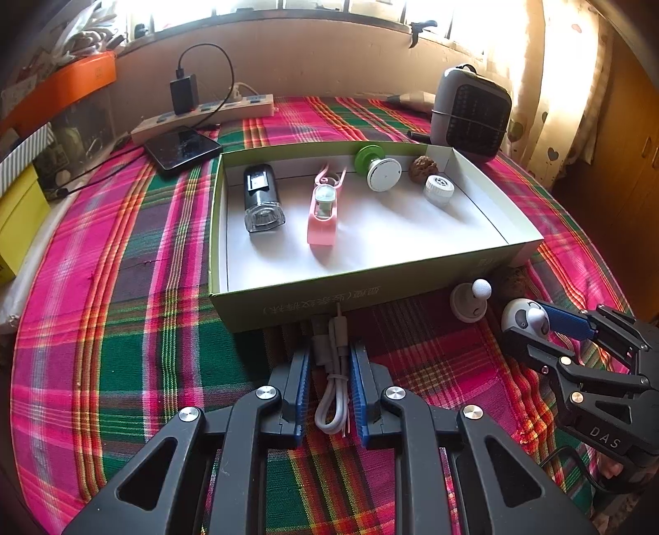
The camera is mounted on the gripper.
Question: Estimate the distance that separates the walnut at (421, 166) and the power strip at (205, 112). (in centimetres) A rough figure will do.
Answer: About 33 cm apart.

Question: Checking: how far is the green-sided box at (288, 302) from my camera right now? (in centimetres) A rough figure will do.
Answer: Its depth is about 12 cm.

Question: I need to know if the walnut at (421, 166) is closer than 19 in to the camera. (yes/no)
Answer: yes

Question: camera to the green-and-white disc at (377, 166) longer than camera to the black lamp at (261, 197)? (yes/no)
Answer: yes

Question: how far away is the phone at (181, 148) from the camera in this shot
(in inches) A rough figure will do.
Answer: Close to 10 in.

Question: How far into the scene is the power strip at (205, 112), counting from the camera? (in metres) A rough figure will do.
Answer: The camera is 0.30 m from the power strip at (205, 112).

